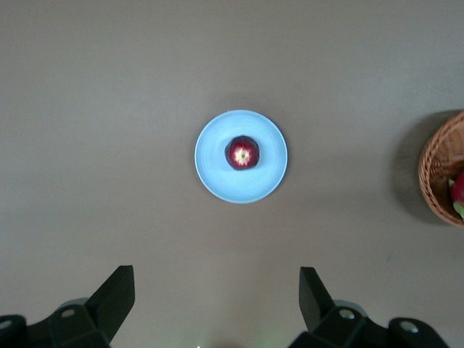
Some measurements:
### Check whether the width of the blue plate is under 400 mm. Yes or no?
Yes

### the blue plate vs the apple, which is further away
The blue plate

